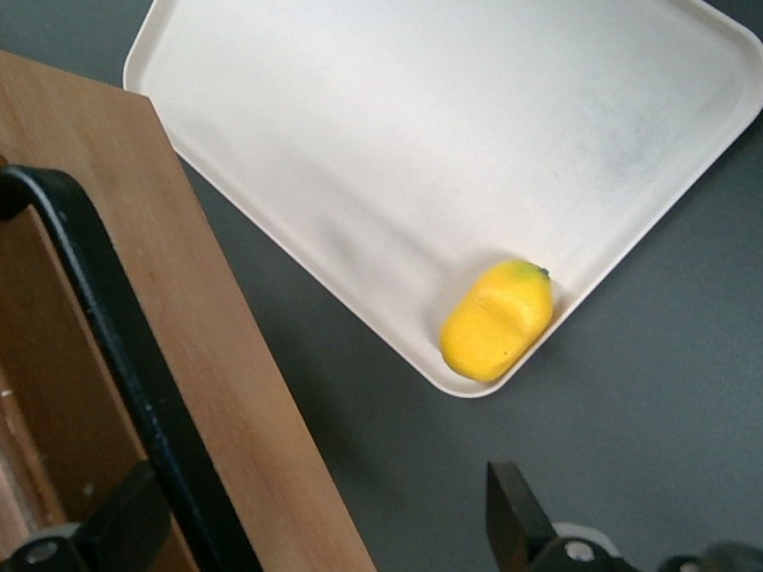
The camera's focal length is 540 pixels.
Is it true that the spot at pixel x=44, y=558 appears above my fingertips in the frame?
no
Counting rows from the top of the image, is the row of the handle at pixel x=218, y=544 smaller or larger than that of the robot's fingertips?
larger
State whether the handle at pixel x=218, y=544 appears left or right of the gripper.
left
